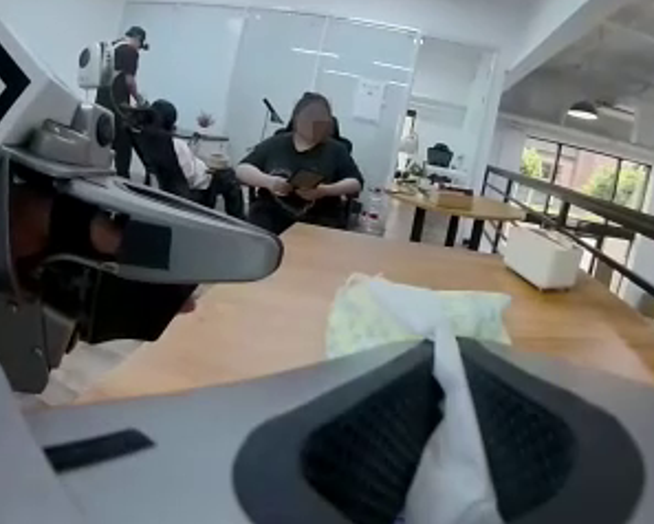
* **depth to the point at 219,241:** 6.5 in.
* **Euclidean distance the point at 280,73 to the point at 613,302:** 164.5 in.
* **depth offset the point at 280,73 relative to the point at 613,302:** 121.8 in.
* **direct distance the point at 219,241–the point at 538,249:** 33.6 in.
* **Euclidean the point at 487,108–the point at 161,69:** 176.7 in.
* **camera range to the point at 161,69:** 168.3 in.
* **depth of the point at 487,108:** 127.6 in.
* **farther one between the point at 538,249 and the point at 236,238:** The point at 538,249.
